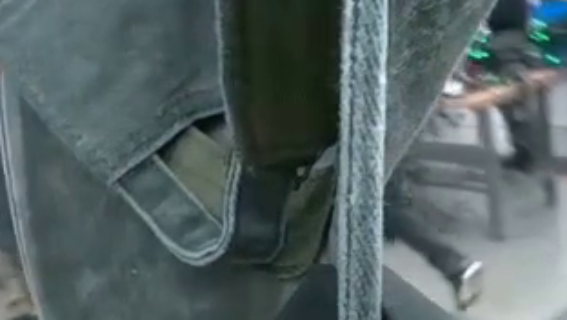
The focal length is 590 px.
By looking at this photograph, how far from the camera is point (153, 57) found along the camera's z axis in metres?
0.140

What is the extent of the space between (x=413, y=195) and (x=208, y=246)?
13.567 feet

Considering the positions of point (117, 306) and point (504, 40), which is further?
point (504, 40)

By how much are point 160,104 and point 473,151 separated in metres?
3.646

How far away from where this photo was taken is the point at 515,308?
271.6 centimetres

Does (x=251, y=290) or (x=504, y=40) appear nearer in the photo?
(x=251, y=290)

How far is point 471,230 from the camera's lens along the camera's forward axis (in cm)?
373.6

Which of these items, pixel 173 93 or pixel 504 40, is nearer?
pixel 173 93

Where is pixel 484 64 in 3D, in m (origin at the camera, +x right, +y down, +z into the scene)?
(1.275, -0.603, 3.757)

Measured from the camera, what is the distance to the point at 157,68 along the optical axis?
0.461 feet

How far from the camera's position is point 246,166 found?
115mm

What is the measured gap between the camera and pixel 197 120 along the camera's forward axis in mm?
141

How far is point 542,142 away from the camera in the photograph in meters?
3.664

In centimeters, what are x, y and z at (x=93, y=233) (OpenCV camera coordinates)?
(-4.8, 1.9, 15.2)

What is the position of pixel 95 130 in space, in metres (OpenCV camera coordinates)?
(-0.044, -0.007, 0.141)

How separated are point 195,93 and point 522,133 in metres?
3.862

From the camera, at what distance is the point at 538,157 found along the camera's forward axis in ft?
12.120

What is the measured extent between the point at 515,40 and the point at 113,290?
12.820 feet

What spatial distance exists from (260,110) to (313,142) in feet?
0.038

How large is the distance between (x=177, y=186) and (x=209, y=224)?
12 millimetres

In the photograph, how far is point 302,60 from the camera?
0.333 feet
